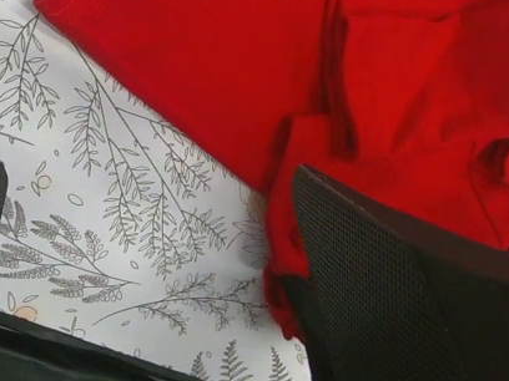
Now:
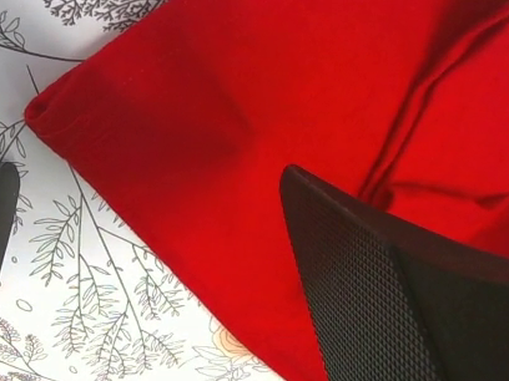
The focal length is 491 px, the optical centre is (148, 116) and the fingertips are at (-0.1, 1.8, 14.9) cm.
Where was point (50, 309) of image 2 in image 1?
[98, 200]
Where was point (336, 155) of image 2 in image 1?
[288, 2]
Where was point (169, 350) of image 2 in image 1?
[213, 230]
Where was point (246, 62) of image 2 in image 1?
out of view
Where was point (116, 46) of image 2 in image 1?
out of view
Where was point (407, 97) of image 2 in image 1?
out of view
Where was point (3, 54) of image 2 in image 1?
out of view
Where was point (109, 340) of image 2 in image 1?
[157, 226]
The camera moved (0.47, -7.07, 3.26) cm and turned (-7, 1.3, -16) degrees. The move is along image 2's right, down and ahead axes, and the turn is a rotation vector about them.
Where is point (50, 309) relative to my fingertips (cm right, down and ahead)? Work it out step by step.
In image 1: (98, 200)
Lens distortion: small
With the camera's turn undone = (98, 200) rotated by (7, -1.3, 16) degrees = (75, 122)
Parallax in y = 122 − 309 = -187 px
Pixels from centre = 122 − 116 = 6 px
Depth = (focal length × move down − pixels from centre × move ahead) ÷ parallax = (491 × (-7.07) − 6 × 3.26) ÷ (-187) = (-3471.37 − 19.56) ÷ (-187) = -3490.93 ÷ (-187) = 18.7 cm
Right of the camera = (x − centre x) × depth ÷ focal length = (50 − 148) × 18.7 ÷ 491 = -3.7 cm
Down from the camera = (y − centre y) × depth ÷ focal length = (309 − 116) × 18.7 ÷ 491 = 7.4 cm
From the fingertips = (right, down, depth) − fingertips = (-3.7, 7.4, 18.7) − (-0.1, 1.8, 14.9) = (-3.6, 5.6, 3.8) cm
Between the fingers? no
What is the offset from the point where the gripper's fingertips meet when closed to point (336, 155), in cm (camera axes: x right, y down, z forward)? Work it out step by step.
In image 1: (288, 2)
Lens distortion: small
With the camera's turn undone = (288, 2) rotated by (7, -1.3, 16) degrees = (315, -18)
Parallax in y = -18 − 155 = -173 px
Pixels from centre = -18 − 116 = -134 px
Depth = (focal length × move down − pixels from centre × move ahead) ÷ parallax = (491 × (-7.07) − (-134) × 3.26) ÷ (-173) = (-3471.37 − (-436.84)) ÷ (-173) = -3034.53 ÷ (-173) = 17.5 cm
Right of the camera = (x − centre x) × depth ÷ focal length = (336 − 148) × 17.5 ÷ 491 = 6.7 cm
Down from the camera = (y − centre y) × depth ÷ focal length = (155 − 116) × 17.5 ÷ 491 = 1.4 cm
From the fingertips = (right, down, depth) − fingertips = (6.7, 1.4, 17.5) − (-0.1, 1.8, 14.9) = (6.8, -0.4, 2.6) cm
Between the fingers? no
